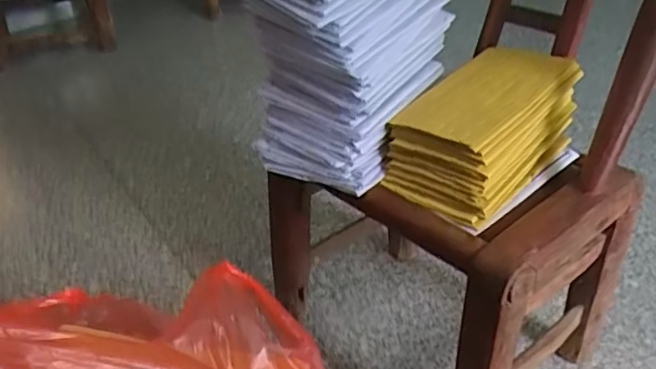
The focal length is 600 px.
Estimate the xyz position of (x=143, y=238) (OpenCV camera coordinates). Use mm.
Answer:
(-336, 98, 1102)

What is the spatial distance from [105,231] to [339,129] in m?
0.642

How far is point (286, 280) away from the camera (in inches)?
34.99

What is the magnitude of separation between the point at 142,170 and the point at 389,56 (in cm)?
68.3

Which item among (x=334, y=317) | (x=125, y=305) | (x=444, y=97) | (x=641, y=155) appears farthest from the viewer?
(x=641, y=155)

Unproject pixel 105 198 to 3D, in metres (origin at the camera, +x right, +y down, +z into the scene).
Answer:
(-0.480, 0.029, 1.302)

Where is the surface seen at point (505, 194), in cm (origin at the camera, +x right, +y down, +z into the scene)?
(19.0, 1.1, 64.6)

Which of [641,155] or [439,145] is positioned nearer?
[439,145]

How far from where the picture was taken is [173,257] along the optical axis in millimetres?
1084

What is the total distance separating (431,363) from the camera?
0.854 m

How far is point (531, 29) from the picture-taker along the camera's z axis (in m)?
0.834

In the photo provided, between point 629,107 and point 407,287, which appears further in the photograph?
point 407,287

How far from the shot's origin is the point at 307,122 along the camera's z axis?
27.48 inches

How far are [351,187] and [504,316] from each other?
21.6 cm

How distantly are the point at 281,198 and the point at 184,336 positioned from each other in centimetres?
22.7

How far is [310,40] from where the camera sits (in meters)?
0.585

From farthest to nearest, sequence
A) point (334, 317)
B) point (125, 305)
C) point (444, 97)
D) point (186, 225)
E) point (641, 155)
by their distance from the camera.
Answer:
point (641, 155), point (186, 225), point (334, 317), point (125, 305), point (444, 97)

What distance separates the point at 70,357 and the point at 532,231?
0.470 m

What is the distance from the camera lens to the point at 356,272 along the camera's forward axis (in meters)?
1.015

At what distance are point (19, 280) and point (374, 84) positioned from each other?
2.585ft

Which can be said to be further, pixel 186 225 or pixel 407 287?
pixel 186 225

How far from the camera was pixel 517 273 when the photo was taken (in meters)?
0.557

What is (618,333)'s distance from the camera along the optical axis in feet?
2.906
